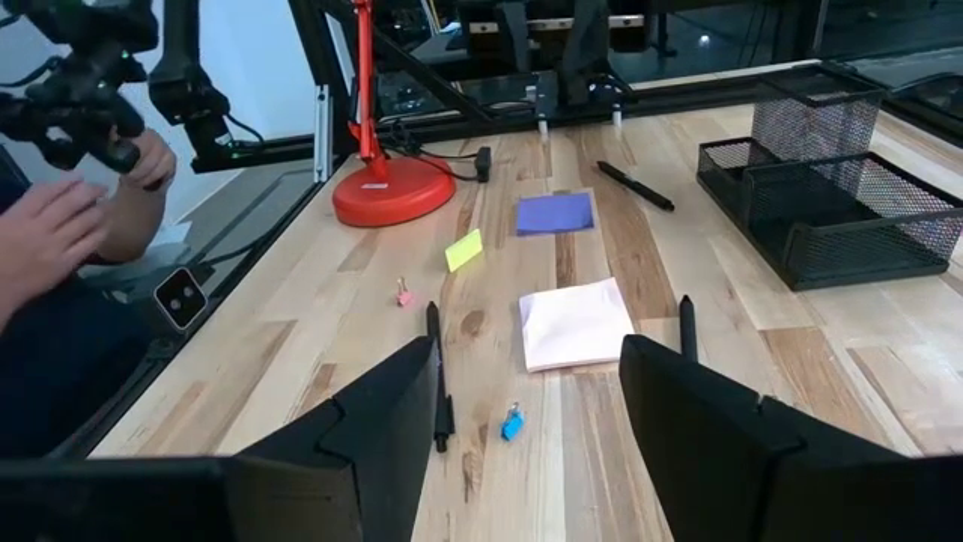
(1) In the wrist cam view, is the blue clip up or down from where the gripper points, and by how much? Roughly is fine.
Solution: Down by 5 inches
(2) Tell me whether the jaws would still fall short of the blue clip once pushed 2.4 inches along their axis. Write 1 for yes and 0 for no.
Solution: 1
